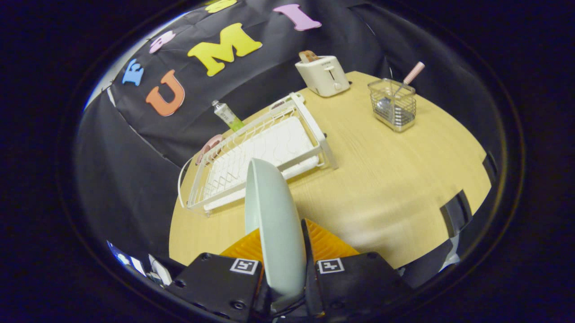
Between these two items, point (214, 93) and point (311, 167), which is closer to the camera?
point (311, 167)

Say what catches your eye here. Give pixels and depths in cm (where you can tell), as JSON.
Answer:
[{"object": "pale green plate", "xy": [273, 224]}, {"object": "white dish rack", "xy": [265, 154], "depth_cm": 39.1}, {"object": "wooden table", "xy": [382, 188], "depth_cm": 19.0}, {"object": "wire basket", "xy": [393, 108]}, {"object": "white toaster", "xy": [324, 75], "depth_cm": 38.0}, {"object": "pink-handled spoon", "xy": [406, 80]}]

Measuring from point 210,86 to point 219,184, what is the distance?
639mm

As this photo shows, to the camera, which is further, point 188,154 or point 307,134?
point 188,154

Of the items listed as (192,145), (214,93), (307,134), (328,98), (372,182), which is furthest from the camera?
(192,145)

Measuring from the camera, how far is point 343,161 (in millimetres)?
263

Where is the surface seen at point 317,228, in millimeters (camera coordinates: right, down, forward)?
(24, 67, 120)

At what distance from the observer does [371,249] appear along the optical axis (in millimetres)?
136

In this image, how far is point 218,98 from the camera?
2.151ft

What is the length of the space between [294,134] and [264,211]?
334 mm

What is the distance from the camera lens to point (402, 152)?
206 millimetres

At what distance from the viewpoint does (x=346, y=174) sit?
0.791 feet

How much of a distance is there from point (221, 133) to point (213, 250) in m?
0.779

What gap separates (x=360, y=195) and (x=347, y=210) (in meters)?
0.033

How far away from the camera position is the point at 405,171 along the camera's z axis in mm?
183

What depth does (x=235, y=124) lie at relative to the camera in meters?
0.563

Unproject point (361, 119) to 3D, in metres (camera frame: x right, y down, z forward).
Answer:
(0.175, -0.131, 0.315)

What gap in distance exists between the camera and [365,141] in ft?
0.872
